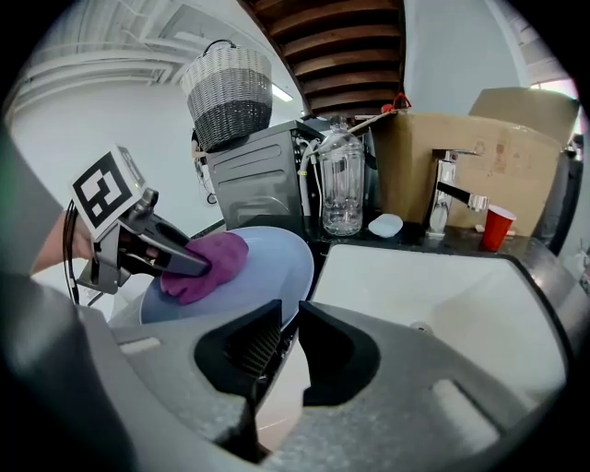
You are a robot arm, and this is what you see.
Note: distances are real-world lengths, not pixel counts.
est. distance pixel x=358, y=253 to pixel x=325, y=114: 224.0 cm
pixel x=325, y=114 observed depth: 159.8 cm
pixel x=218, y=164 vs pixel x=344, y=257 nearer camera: Pixel x=344, y=257
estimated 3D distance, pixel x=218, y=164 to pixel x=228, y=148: 11.1 cm
